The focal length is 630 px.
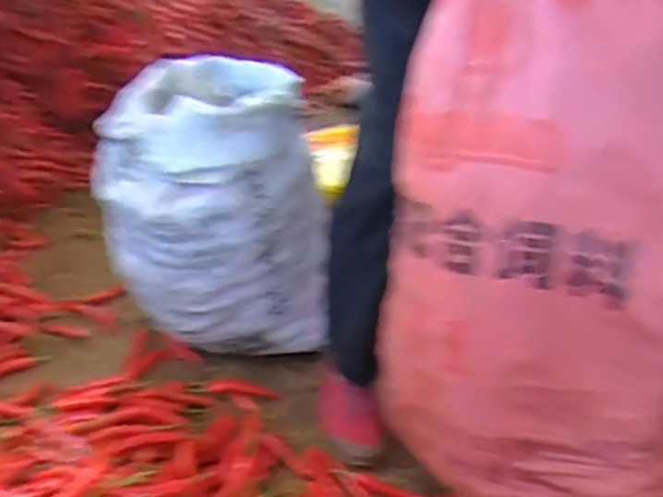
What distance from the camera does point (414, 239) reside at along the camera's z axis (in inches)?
28.44

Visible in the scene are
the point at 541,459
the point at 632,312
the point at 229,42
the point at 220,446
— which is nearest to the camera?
the point at 632,312

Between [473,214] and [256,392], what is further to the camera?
[256,392]

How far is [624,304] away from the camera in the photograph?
23.42 inches

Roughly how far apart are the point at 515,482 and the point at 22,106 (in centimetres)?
139.8

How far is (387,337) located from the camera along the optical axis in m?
0.81

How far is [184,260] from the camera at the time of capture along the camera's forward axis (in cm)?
96.1

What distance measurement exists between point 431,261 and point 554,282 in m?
0.14

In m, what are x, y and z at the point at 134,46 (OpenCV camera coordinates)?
(-0.551, -0.565, 1.776)

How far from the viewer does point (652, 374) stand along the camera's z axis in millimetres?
646

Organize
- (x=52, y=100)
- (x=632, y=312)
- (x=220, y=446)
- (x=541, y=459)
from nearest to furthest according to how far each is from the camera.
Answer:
1. (x=632, y=312)
2. (x=541, y=459)
3. (x=220, y=446)
4. (x=52, y=100)

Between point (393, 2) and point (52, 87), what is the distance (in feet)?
4.29

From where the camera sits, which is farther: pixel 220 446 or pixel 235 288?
pixel 235 288

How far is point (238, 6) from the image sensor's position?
232.0 cm

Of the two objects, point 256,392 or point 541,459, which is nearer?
point 541,459

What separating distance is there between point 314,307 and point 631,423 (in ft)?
1.67

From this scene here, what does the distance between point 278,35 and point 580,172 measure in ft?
6.71

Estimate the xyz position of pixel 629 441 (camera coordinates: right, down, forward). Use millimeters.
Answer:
(326, 212, 693)

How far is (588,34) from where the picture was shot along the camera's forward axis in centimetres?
57.6

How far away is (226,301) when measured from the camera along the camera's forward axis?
1027mm

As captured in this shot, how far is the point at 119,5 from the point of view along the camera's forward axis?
5.597 ft

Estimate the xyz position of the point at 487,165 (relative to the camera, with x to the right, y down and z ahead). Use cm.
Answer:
(14.6, -7.8, 59.6)

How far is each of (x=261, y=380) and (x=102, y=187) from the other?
1.430 feet
